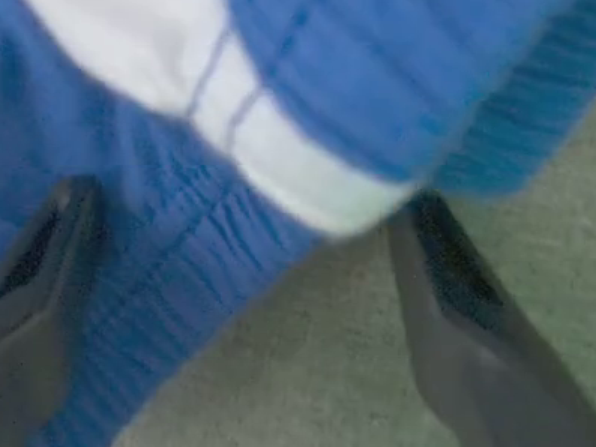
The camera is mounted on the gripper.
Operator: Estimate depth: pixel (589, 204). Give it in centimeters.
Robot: around 9.9 cm
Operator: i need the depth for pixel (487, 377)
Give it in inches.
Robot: around 3.1 in
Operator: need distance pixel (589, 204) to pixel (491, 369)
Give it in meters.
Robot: around 0.031 m
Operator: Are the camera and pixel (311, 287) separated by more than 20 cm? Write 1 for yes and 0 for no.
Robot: 0
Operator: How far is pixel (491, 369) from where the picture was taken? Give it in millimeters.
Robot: around 80 mm
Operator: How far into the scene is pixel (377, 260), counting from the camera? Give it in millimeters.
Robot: around 106 mm
